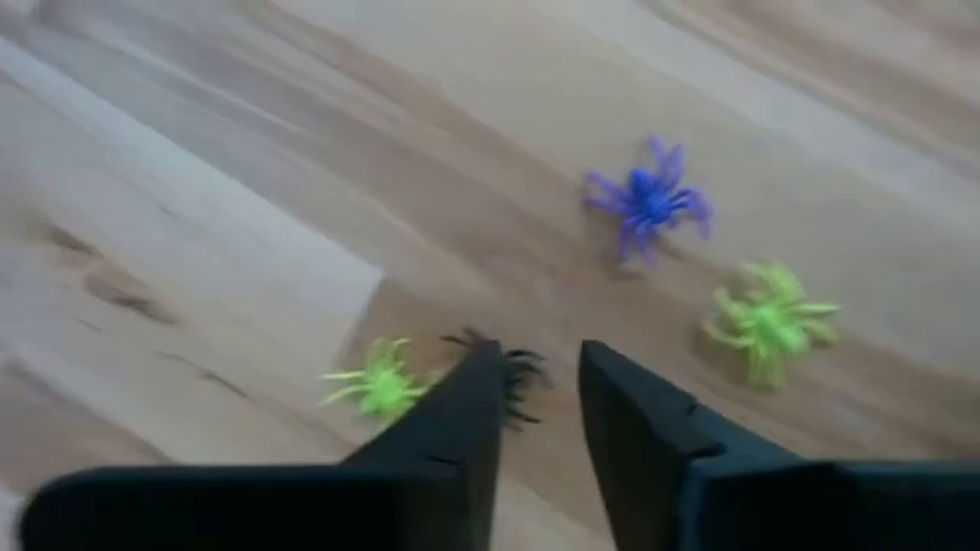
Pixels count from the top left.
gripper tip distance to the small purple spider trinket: 5.6 cm.
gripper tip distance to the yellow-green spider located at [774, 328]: 6.8 cm.
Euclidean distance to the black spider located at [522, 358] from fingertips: 3.5 cm.
